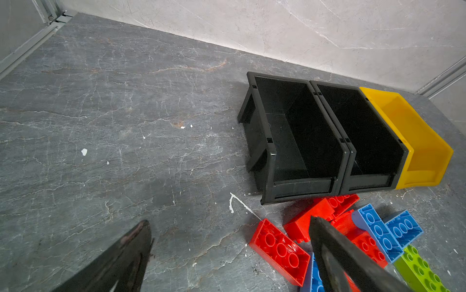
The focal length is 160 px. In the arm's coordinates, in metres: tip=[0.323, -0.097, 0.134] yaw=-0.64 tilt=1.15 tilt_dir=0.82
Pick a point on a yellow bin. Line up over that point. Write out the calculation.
Yellow bin: at (421, 133)
Spot straight below the gripper: (207, 256)
Error right in the image ≈ 0.396 m
Error up in the image ≈ 0.183 m
Image right, in the arm's axes = (cos(yaw), sin(yaw)) = (cos(-0.64), sin(-0.64)) = (0.802, -0.597)
Image up, in the arm's axes = (-sin(yaw), cos(yaw)) = (0.597, 0.802)
Move = error right × image right + error up × image up = 0.396 × (0.802, -0.597) + 0.183 × (0.597, 0.802) = (0.427, -0.090) m
New position = tip + move = (0.323, -0.097) + (0.427, -0.090) = (0.750, -0.187) m
Distance to move = √(0.427² + (-0.090)²) = 0.436 m
Lined up before moving (within 0.02 m)? 0.436 ≥ 0.02, so no
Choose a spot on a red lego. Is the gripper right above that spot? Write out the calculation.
Red lego: at (270, 243)
Spot straight below the gripper: (207, 256)
Error right in the image ≈ 0.072 m
Error up in the image ≈ 0.010 m
Image right, in the arm's axes = (cos(yaw), sin(yaw)) = (cos(-0.64), sin(-0.64)) = (0.802, -0.597)
Image up, in the arm's axes = (-sin(yaw), cos(yaw)) = (0.597, 0.802)
Move = error right × image right + error up × image up = 0.072 × (0.802, -0.597) + 0.010 × (0.597, 0.802) = (0.064, -0.035) m
New position = tip + move = (0.323, -0.097) + (0.064, -0.035) = (0.387, -0.132) m
Distance to move = √(0.064² + (-0.035)²) = 0.073 m
Lined up (within 0.02 m)? 0.073 ≥ 0.02, so no
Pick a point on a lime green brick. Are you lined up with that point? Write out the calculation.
Lime green brick: at (418, 275)
Spot straight below the gripper: (207, 256)
Error right in the image ≈ 0.284 m
Error up in the image ≈ -0.020 m
Image right, in the arm's axes = (cos(yaw), sin(yaw)) = (cos(-0.64), sin(-0.64)) = (0.802, -0.597)
Image up, in the arm's axes = (-sin(yaw), cos(yaw)) = (0.597, 0.802)
Move = error right × image right + error up × image up = 0.284 × (0.802, -0.597) + (-0.020) × (0.597, 0.802) = (0.216, -0.186) m
New position = tip + move = (0.323, -0.097) + (0.216, -0.186) = (0.539, -0.283) m
Distance to move = √(0.216² + (-0.186)²) = 0.285 m
Lined up (within 0.02 m)? 0.285 ≥ 0.02, so no
